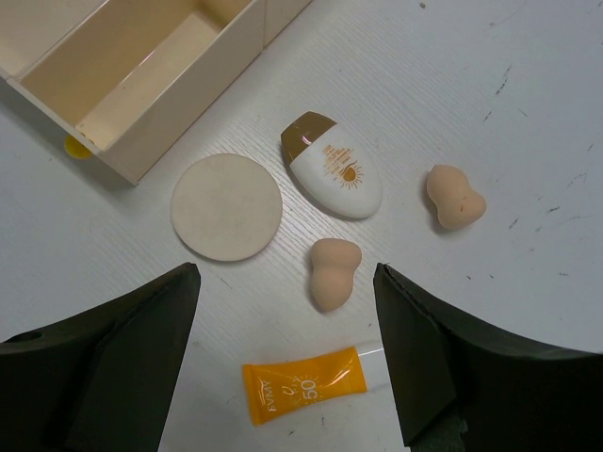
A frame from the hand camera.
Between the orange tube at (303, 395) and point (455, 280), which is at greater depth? I'd go with point (455, 280).
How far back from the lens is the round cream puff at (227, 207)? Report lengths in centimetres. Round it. It's 30 centimetres away.
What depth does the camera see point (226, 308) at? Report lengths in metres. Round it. Estimated at 0.29 metres.
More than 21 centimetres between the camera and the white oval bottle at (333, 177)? yes
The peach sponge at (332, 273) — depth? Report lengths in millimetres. It's roughly 276 millimetres from the lens.
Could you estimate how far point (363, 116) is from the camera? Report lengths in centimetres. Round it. Around 33 centimetres.
